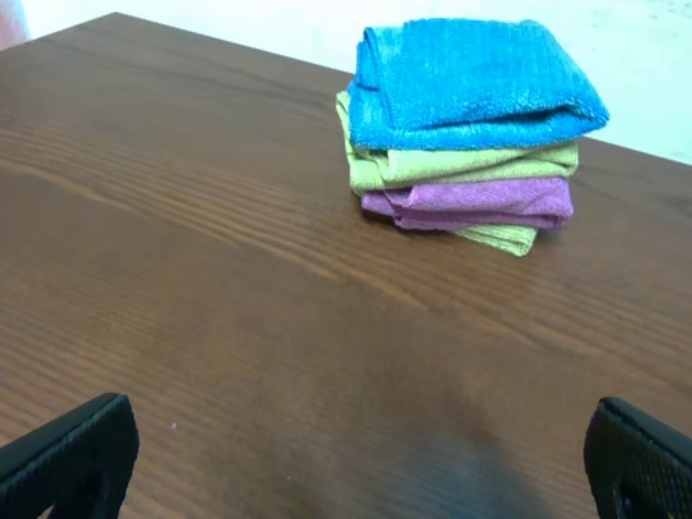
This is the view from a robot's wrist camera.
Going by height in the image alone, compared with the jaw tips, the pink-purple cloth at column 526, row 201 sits higher.
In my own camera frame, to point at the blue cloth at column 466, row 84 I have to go up.
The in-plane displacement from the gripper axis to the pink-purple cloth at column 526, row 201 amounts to 12 centimetres right and 5 centimetres down.
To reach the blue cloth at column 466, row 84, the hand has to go right.
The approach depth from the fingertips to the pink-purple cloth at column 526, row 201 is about 25 centimetres.
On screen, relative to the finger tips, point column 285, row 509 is lower.
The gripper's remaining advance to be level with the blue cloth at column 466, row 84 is 27 centimetres.
